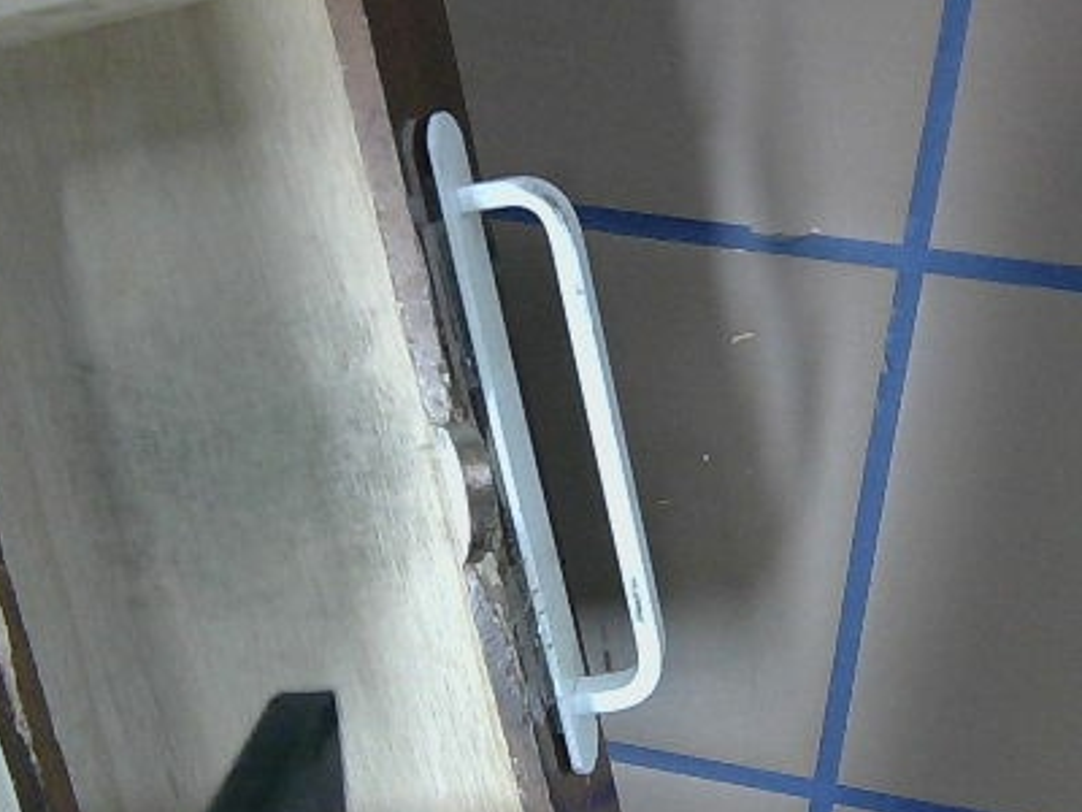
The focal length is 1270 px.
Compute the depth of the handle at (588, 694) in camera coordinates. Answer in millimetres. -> ~373 mm
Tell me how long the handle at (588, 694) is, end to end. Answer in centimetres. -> ~15.7 cm
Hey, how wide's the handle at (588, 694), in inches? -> ~1.4 in
